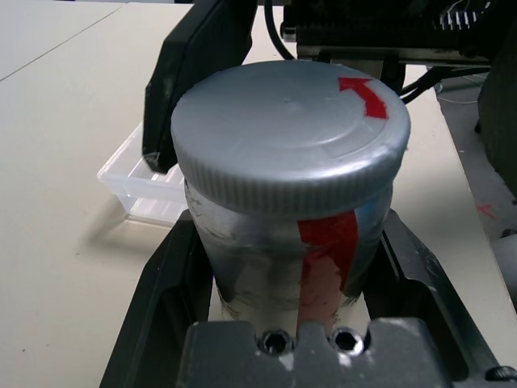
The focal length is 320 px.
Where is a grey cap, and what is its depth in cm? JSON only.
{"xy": [300, 139], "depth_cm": 6.3}
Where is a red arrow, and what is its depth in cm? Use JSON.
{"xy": [376, 107], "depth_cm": 7.1}
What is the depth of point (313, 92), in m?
0.075
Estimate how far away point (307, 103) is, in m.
0.072
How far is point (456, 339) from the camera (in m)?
0.063
